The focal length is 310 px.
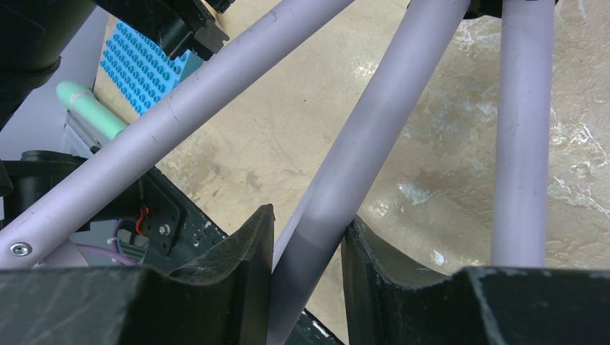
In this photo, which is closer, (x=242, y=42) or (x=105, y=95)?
(x=242, y=42)

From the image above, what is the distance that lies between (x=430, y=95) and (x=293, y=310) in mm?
171

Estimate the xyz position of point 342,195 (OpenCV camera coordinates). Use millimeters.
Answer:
(11, 7, 109)

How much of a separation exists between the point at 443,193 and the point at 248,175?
0.186m

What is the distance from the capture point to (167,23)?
0.278 ft

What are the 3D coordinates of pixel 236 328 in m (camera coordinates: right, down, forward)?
(-0.016, 0.032, 0.066)

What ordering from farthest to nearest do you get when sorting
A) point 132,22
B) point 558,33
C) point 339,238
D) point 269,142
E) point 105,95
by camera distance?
point 105,95 > point 269,142 > point 558,33 > point 339,238 > point 132,22

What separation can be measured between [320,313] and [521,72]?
0.233 m

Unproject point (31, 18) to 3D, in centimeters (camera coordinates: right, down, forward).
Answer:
(-7.1, -4.1, 7.9)

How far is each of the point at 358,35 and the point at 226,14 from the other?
0.166 meters

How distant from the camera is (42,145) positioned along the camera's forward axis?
56.4cm

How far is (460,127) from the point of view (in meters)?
0.205

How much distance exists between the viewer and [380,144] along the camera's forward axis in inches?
4.39

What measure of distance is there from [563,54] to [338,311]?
0.764 feet

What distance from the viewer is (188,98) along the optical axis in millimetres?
87

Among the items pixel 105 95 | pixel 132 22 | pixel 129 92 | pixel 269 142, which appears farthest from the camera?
pixel 105 95

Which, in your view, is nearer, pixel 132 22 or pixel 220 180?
pixel 132 22

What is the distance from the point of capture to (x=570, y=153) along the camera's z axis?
0.173 m

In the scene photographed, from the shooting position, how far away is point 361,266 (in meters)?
0.081

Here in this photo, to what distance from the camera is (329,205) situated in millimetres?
107

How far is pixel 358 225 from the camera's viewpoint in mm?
111

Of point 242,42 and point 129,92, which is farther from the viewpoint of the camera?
point 129,92
